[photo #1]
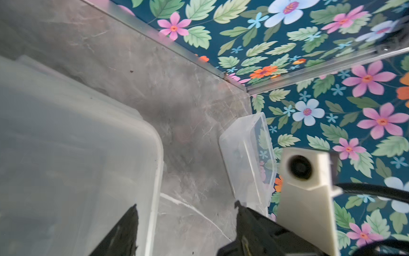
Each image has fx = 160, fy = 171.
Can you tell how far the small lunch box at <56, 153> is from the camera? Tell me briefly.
Its depth is about 12.4 cm.
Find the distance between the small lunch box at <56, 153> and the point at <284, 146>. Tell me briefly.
roughly 67.6 cm
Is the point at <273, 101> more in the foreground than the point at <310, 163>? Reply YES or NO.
NO
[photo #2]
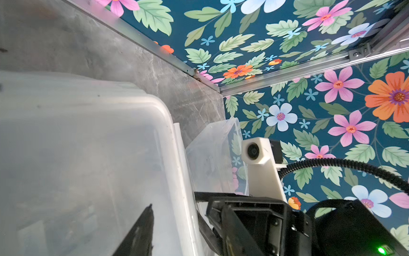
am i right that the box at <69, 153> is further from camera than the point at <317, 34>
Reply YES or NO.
NO
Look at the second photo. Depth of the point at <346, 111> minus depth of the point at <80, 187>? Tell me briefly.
The gap is 38.1 cm.
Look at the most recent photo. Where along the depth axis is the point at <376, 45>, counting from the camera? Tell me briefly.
Around 43.9 cm.
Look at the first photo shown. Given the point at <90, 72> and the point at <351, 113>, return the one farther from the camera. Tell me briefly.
The point at <351, 113> is the more distant one.
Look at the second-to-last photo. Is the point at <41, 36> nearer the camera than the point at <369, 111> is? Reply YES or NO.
YES
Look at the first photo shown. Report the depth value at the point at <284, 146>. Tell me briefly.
It's about 64.4 cm away.
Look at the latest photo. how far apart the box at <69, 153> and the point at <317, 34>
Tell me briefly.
About 48.6 cm.
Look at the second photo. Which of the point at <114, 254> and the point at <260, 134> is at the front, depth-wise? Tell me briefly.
The closer one is the point at <114, 254>.
